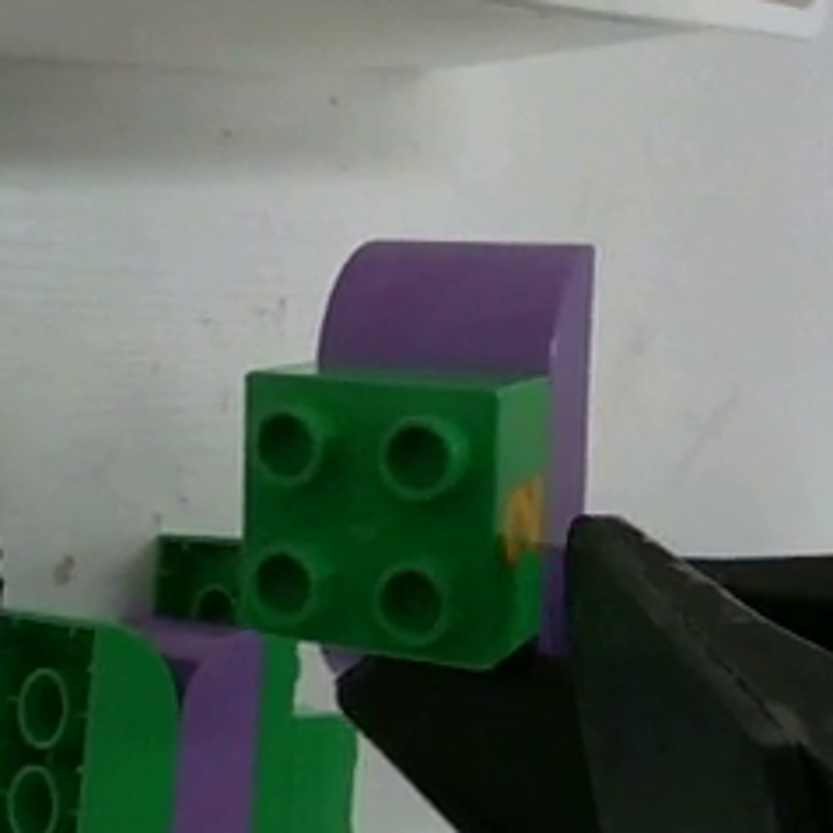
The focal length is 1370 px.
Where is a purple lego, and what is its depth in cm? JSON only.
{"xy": [439, 306], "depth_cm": 17.2}
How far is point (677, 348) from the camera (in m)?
0.434
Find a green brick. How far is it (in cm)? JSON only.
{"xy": [75, 768], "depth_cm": 22.5}
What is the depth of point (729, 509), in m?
0.459
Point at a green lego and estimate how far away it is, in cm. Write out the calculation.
Location: (393, 488)
Endpoints: (247, 515), (541, 523)
Apparent size = sqrt((541 - 247)**2 + (523 - 515)**2) = 294 px
Real size ~ 3.4 cm
Distance from the camera = focal length * real size / apparent size = 1370 * 3.4 / 294 = 15.8 cm
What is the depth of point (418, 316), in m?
0.172
